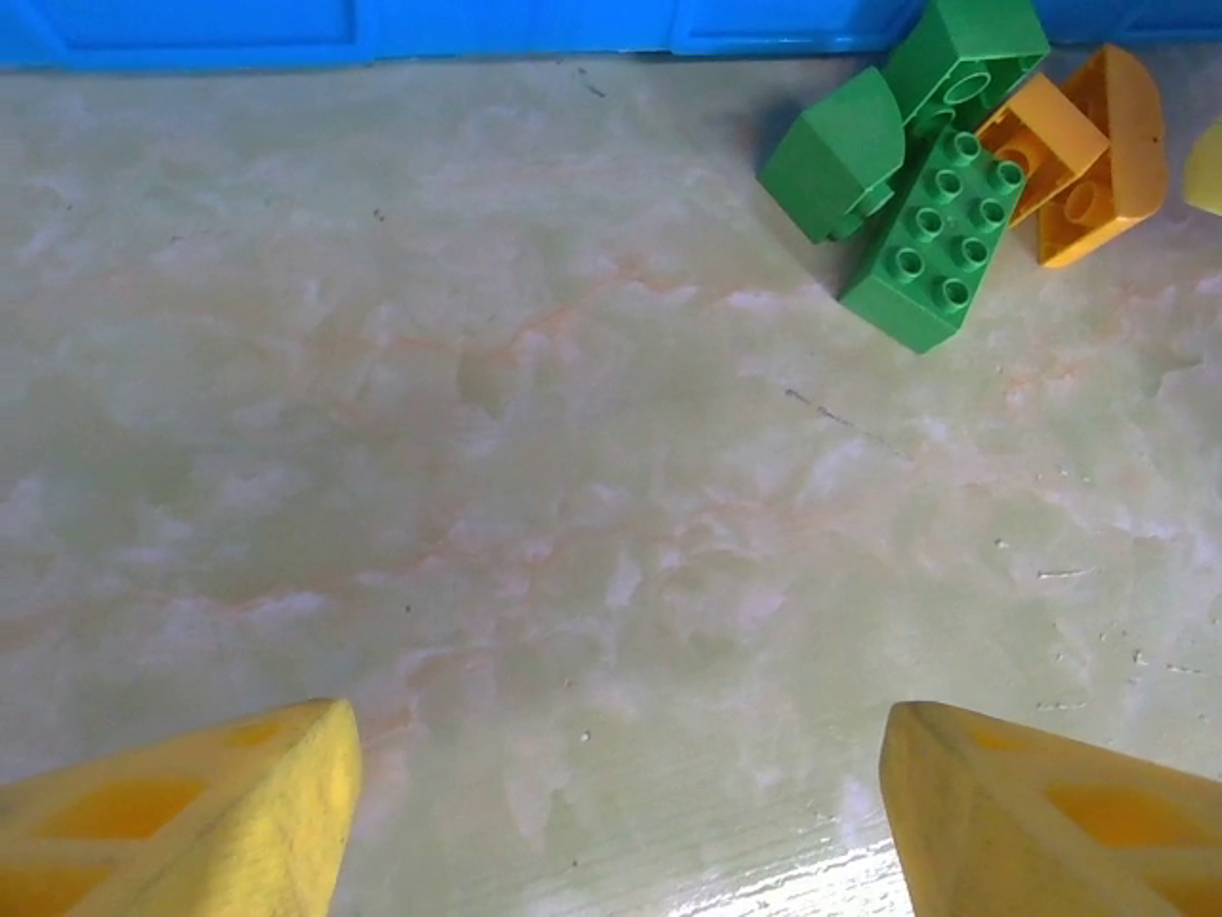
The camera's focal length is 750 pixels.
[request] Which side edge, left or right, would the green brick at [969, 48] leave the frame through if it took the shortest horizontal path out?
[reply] Right.
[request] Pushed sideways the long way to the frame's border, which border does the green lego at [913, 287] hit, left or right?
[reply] Left.
